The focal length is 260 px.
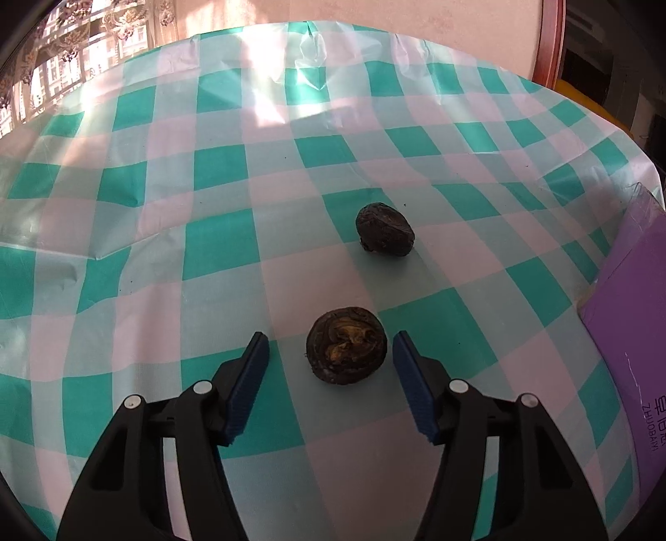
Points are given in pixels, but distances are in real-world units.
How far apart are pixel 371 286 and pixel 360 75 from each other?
29.3cm

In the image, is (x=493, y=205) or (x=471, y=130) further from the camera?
(x=471, y=130)

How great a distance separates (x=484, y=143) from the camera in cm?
28.5

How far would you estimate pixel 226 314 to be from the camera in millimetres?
138

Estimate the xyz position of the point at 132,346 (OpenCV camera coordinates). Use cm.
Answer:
(-12.1, 4.4, 11.7)

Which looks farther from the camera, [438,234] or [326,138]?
[326,138]

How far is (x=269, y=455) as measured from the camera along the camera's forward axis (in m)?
0.092

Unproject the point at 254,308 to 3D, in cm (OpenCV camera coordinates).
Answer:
(-4.4, 2.0, 14.2)

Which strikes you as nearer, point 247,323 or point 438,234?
point 247,323

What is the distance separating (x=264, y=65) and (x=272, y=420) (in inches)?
13.93

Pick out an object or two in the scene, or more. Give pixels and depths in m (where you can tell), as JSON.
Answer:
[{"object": "checked tablecloth", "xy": [217, 237], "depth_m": 0.176}, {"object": "purple box", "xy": [633, 333]}]

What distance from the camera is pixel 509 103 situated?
0.288 m

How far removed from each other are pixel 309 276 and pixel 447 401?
0.109 m

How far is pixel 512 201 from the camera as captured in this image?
9.05 inches

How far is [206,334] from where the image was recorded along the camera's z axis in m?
0.129

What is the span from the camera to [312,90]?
0.871 ft

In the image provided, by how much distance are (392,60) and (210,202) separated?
314 millimetres

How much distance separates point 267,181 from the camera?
8.81 inches
